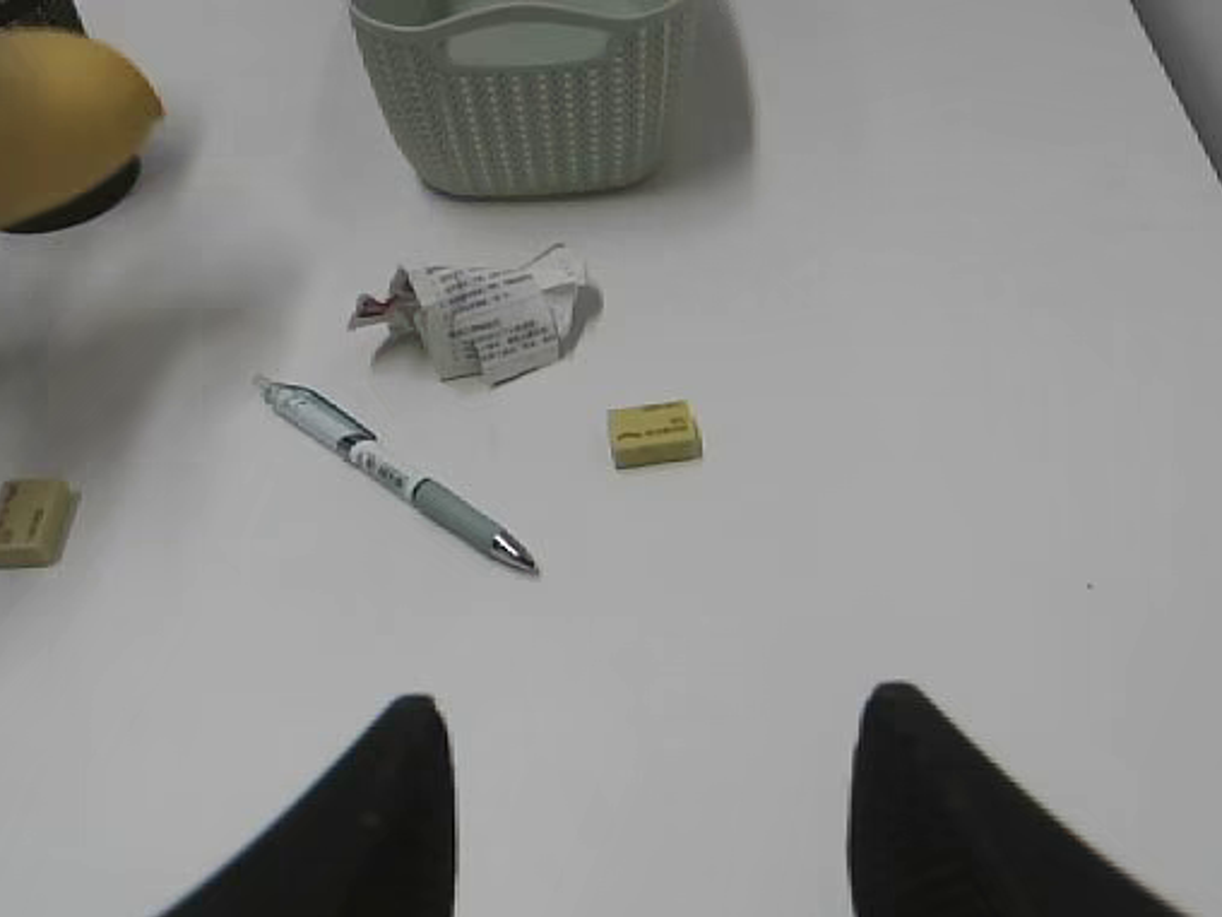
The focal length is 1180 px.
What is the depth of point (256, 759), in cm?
37.2
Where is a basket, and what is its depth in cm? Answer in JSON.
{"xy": [506, 97], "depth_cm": 48.7}
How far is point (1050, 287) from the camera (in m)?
0.498
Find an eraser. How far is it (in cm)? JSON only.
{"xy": [650, 434], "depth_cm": 43.9}
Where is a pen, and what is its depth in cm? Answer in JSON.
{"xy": [304, 407], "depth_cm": 45.4}
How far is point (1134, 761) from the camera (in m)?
0.366
